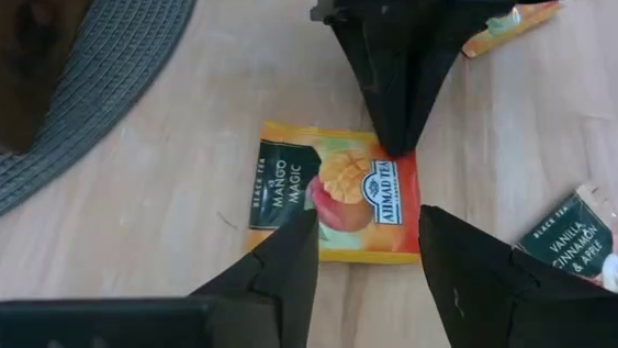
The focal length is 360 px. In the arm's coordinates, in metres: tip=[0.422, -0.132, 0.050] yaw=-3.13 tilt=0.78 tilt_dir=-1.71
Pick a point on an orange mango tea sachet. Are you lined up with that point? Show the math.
Orange mango tea sachet: pixel (310, 200)
Going straight down, the gripper lands at: (343, 242)
Gap right in the picture ~ -0.014 m
Gap up in the picture ~ 0.018 m
Picture right, in the arm's axes = (cos(yaw), sin(yaw)) = (cos(-3.13), sin(-3.13)) = (-1.000, -0.012)
Picture up, in the arm's axes = (-sin(yaw), cos(yaw)) = (0.012, -1.000)
Move = gap right * picture right + gap up * picture up = -0.014 * (-1.000, -0.012) + 0.018 * (0.012, -1.000) = (0.014, -0.018) m
Goal = tip + move = (0.422, -0.132) + (0.014, -0.018) = (0.436, -0.150) m
Length of the move = sqrt(0.014**2 + (-0.018)**2) = 0.023 m
Lined up (within 0.02 m)? 0.023 >= 0.02, so no
